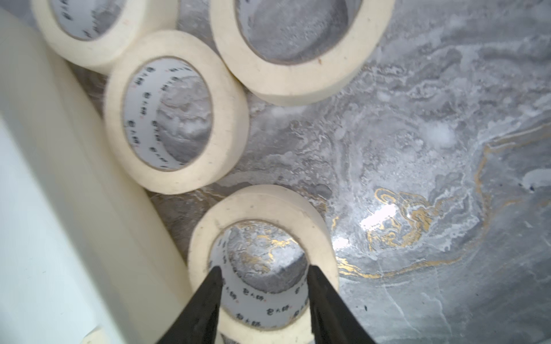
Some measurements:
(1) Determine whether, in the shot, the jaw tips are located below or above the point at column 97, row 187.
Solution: In the shot, the jaw tips are below the point at column 97, row 187.
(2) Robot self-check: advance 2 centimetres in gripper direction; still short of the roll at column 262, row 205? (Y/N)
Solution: Y.
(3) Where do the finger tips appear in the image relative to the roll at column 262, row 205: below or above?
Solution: The finger tips appear below the roll at column 262, row 205 in the image.
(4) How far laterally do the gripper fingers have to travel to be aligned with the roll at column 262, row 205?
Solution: Roughly 0.4 centimetres to the left for the roll at column 262, row 205.
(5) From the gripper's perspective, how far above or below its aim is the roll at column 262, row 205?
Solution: 0.5 centimetres up in the wrist view.
